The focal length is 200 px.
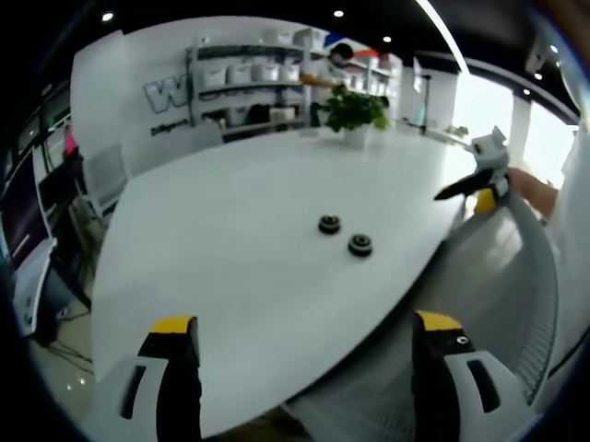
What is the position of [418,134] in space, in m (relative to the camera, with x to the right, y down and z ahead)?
(1.182, -0.923, 1.573)

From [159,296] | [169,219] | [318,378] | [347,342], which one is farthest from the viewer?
[169,219]

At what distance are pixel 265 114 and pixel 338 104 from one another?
63.97 inches

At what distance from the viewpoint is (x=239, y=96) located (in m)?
2.193

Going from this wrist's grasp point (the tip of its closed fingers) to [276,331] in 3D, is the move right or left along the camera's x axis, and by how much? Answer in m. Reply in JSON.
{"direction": "left", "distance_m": 0.034}

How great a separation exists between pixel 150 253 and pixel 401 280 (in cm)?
47.4

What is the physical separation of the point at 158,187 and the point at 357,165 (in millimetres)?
769

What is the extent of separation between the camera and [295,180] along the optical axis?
0.570 meters

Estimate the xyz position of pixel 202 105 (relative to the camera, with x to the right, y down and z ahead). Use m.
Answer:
(-1.290, -1.577, 1.969)

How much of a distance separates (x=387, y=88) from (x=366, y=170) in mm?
4373

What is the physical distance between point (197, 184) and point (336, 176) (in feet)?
1.502

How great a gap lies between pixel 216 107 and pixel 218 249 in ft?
8.524

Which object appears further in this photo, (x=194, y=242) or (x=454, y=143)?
(x=454, y=143)

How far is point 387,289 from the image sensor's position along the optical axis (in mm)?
258

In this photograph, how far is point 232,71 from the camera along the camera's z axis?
151.9 centimetres

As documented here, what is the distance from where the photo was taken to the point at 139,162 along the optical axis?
152.3cm

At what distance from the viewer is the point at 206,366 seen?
16.8 cm

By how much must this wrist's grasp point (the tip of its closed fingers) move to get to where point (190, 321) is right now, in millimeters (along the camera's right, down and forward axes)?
(-65, -5, -29)

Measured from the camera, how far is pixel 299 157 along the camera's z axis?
29.98 inches

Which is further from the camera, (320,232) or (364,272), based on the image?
(320,232)

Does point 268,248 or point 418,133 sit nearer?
point 268,248

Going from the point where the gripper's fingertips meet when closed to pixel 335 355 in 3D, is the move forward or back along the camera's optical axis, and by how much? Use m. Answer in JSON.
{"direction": "forward", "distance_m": 0.072}

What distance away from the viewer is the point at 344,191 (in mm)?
509

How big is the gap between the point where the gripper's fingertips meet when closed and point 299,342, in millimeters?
119

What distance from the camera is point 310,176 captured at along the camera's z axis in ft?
1.929

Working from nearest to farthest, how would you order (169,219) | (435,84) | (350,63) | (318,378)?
(318,378) → (169,219) → (350,63) → (435,84)

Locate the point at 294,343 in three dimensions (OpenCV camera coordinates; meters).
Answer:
(-0.008, 0.138, 0.203)
